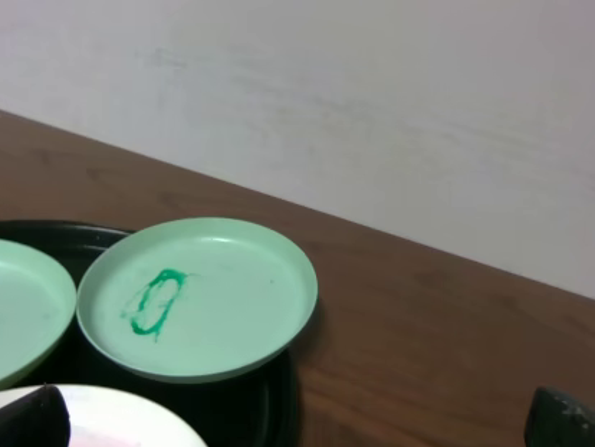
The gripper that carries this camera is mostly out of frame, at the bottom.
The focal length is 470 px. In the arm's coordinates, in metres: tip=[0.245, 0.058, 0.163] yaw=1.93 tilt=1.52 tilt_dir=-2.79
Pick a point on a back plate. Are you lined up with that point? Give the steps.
Back plate: pixel (197, 299)
Going straight down, the gripper lands: below the picture
Offset right in the picture ≈ -0.053 m
Offset up in the picture ≈ 0.251 m
Picture right, in the arm's axes = (cos(yaw), sin(yaw)) = (cos(1.93), sin(1.93)) = (-0.352, 0.936)
Picture up, in the arm's axes = (-sin(yaw), cos(yaw)) = (-0.936, -0.352)
Move = offset right × picture right + offset up × picture up = -0.053 × (-0.352, 0.936) + 0.251 × (-0.936, -0.352) = (-0.216, -0.138) m
Target = tip + move = (0.245, 0.058) + (-0.216, -0.138) = (0.029, -0.080) m
Length of the move = √((-0.216)² + (-0.138)²) = 0.256 m
Lined up (within 0.02 m)? 0.256 ≥ 0.02, so no
